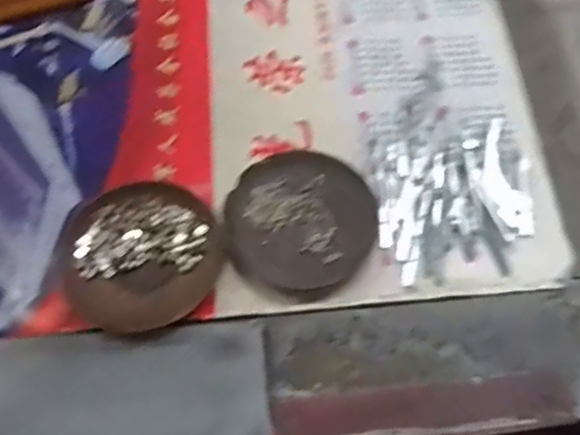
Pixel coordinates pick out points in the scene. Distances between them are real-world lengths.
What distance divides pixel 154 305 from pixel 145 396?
6.3cm

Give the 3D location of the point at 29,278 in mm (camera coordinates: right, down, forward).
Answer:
(-190, 45, 448)

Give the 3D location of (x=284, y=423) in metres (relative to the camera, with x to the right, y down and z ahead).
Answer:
(-0.004, 0.139, 0.401)

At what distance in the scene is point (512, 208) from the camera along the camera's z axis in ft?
1.52

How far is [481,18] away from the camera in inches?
21.92

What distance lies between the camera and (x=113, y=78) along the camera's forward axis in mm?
535

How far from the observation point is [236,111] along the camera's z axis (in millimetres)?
514

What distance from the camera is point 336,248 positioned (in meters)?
0.45

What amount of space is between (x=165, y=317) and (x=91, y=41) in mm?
278

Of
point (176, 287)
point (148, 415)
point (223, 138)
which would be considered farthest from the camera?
point (223, 138)

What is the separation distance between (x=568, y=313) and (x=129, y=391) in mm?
318

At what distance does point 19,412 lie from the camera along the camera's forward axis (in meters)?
0.41

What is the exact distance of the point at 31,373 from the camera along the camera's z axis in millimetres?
415

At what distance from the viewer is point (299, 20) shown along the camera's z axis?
21.94 inches

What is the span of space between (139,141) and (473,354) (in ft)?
1.03

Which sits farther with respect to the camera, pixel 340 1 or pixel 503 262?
pixel 340 1

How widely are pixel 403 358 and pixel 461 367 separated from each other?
4.1 centimetres

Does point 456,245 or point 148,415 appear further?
point 456,245

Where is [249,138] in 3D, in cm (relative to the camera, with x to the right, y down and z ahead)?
(-3.4, -6.7, 50.3)

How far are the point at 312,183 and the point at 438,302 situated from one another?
13.5 cm

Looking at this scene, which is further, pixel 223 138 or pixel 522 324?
pixel 223 138

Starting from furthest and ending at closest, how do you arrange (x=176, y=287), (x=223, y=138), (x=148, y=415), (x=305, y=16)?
(x=305, y=16)
(x=223, y=138)
(x=176, y=287)
(x=148, y=415)

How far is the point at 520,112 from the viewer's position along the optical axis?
0.51 meters
